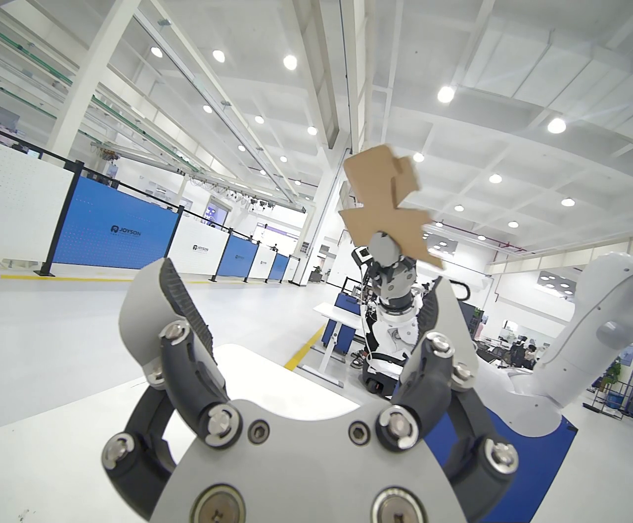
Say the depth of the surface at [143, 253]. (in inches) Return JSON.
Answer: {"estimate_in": 126.2}
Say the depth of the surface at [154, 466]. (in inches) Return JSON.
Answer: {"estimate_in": 2.4}
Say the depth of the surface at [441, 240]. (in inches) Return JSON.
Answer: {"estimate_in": 277.0}
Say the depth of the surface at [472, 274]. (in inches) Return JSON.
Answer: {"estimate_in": 261.0}
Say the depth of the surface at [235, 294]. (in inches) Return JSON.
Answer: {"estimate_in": 166.7}
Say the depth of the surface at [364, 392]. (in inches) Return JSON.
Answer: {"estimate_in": 93.9}
